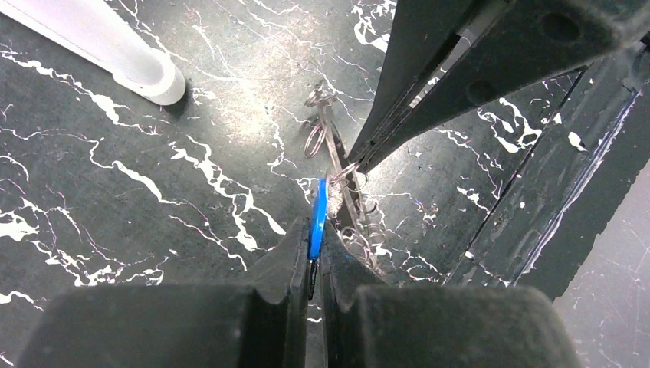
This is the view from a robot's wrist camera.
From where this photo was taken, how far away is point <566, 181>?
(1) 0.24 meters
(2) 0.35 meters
(2)
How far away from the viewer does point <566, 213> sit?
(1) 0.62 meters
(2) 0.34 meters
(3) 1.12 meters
(2)
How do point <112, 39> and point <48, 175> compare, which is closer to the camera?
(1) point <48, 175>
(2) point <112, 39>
(2)
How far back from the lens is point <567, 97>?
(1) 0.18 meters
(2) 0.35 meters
(2)
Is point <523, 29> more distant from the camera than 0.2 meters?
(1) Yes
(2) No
(2)
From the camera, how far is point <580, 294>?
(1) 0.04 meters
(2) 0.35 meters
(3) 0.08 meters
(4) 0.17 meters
(2)
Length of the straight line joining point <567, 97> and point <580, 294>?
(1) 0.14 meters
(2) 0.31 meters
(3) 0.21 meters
(3)
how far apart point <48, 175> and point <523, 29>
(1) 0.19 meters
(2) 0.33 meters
(2)
